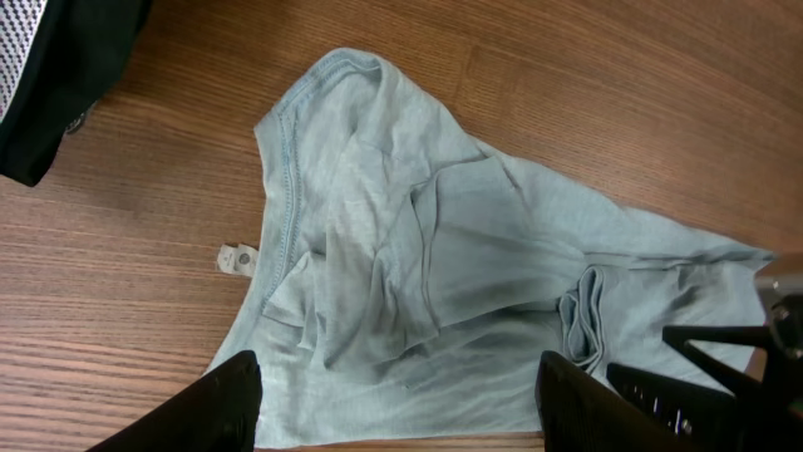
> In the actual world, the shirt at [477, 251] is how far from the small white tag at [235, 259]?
157 millimeters
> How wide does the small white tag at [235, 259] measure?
21 millimeters
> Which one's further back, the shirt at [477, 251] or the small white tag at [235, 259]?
the shirt
